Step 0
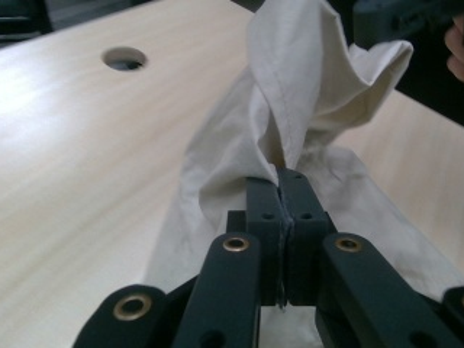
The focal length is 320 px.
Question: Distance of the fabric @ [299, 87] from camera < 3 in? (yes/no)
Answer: No.

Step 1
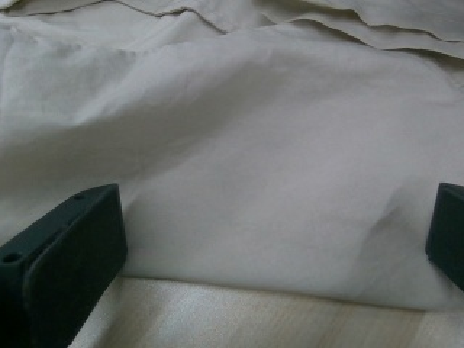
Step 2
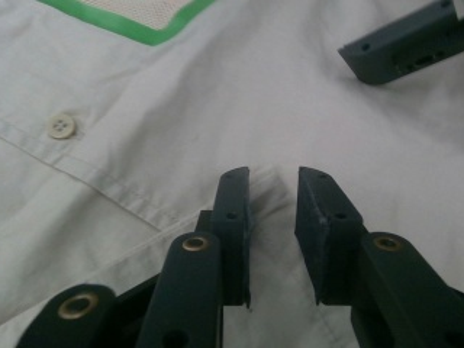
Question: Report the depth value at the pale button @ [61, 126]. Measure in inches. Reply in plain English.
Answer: From the viewpoint of this photo, the pale button @ [61, 126] is 4.8 in away.

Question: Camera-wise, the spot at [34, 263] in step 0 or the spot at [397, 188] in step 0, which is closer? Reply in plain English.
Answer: The nearer to the camera, of the spot at [34, 263] in step 0 and the spot at [397, 188] in step 0, is the spot at [34, 263] in step 0.

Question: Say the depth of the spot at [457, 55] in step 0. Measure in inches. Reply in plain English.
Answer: The spot at [457, 55] in step 0 has a depth from the camera of 8.6 in.

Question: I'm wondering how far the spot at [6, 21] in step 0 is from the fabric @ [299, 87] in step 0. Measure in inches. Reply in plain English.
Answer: The distance separating the fabric @ [299, 87] in step 0 and the spot at [6, 21] in step 0 is roughly 37.8 in.

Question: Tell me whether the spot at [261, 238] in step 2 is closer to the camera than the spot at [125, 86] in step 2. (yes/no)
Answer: Yes.

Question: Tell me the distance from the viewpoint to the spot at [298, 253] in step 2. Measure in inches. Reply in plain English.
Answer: The depth of the spot at [298, 253] in step 2 is 3.8 in.

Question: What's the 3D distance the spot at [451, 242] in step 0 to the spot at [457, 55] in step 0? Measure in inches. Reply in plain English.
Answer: A string stretched from the spot at [451, 242] in step 0 to the spot at [457, 55] in step 0 would measure 6.8 in.

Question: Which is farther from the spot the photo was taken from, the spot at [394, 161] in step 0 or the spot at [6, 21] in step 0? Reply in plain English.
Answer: Between the spot at [394, 161] in step 0 and the spot at [6, 21] in step 0, the one lying at greater depth is the spot at [6, 21] in step 0.

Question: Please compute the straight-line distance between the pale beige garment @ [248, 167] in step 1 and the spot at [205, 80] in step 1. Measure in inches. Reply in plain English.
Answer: In the real scene, the pale beige garment @ [248, 167] in step 1 and the spot at [205, 80] in step 1 are separated by 1.1 in, point to point.

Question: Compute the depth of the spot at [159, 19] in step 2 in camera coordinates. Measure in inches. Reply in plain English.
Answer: The depth of the spot at [159, 19] in step 2 is 5.7 in.

